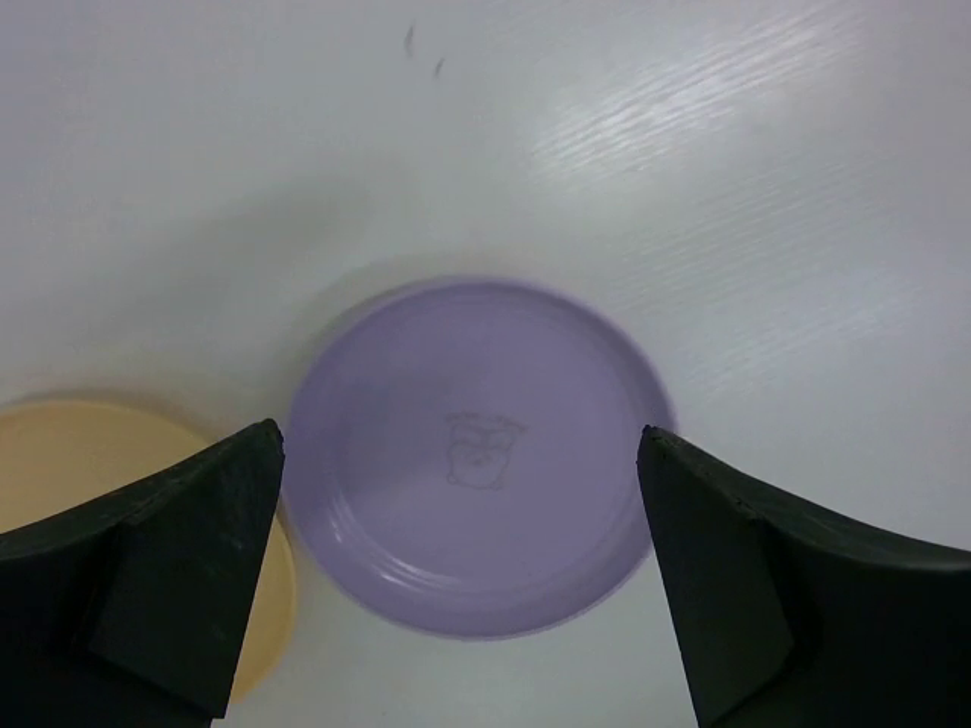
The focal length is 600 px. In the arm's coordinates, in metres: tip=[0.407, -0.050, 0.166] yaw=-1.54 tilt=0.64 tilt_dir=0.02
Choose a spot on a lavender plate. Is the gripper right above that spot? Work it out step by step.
Lavender plate: at (478, 455)
Spot straight below the gripper: (472, 334)
Error right in the image: about 0.001 m
Error up in the image: about -0.066 m
Image right, in the arm's axes = (cos(yaw), sin(yaw)) = (cos(-1.54), sin(-1.54)) = (0.031, -1.000)
Image up, in the arm's axes = (-sin(yaw), cos(yaw)) = (1.000, 0.031)
Move = error right * image right + error up * image up = 0.001 * (0.031, -1.000) + (-0.066) * (1.000, 0.031) = (-0.066, -0.003) m
New position = tip + move = (0.407, -0.050) + (-0.066, -0.003) = (0.341, -0.053) m
Length of the move = sqrt((-0.066)^2 + (-0.003)^2) = 0.066 m
Lined up (within 0.02 m)? 0.066 >= 0.02, so no
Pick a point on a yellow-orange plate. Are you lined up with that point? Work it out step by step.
Yellow-orange plate: at (59, 455)
Spot straight below the gripper: (472, 334)
Error right in the image: about -0.214 m
Error up in the image: about -0.061 m
Image right, in the arm's axes = (cos(yaw), sin(yaw)) = (cos(-1.54), sin(-1.54)) = (0.031, -1.000)
Image up, in the arm's axes = (-sin(yaw), cos(yaw)) = (1.000, 0.031)
Move = error right * image right + error up * image up = -0.214 * (0.031, -1.000) + (-0.061) * (1.000, 0.031) = (-0.068, 0.212) m
New position = tip + move = (0.407, -0.050) + (-0.068, 0.212) = (0.339, 0.162) m
Length of the move = sqrt((-0.068)^2 + 0.212^2) = 0.223 m
Lined up (within 0.02 m)? 0.223 >= 0.02, so no
